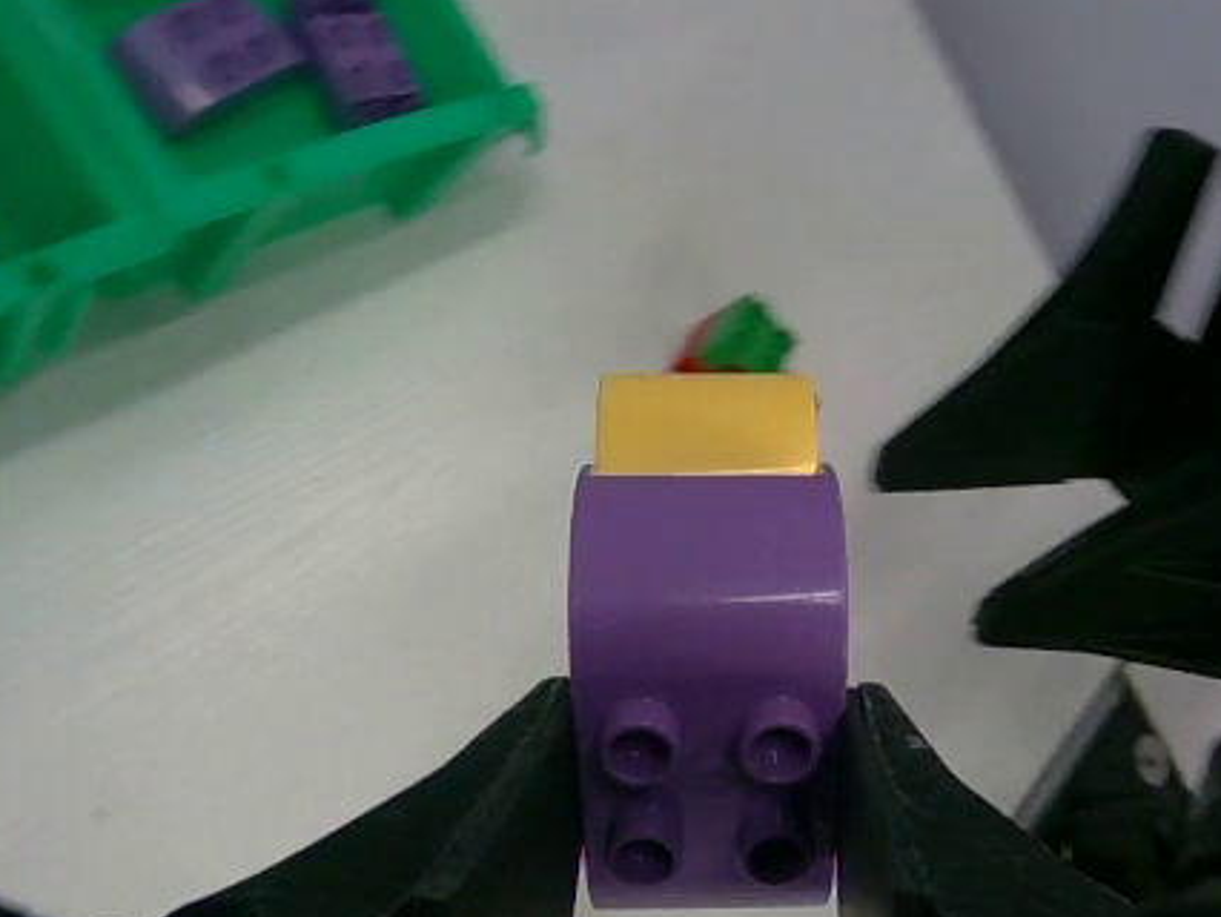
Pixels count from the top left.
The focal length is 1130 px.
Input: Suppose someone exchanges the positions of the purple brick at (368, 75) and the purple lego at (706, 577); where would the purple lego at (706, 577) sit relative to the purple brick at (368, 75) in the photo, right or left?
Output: left
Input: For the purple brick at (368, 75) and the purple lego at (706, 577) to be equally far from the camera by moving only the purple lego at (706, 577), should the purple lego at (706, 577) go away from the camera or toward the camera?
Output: away from the camera
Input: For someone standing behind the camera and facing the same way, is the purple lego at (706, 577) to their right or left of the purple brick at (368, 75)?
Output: right
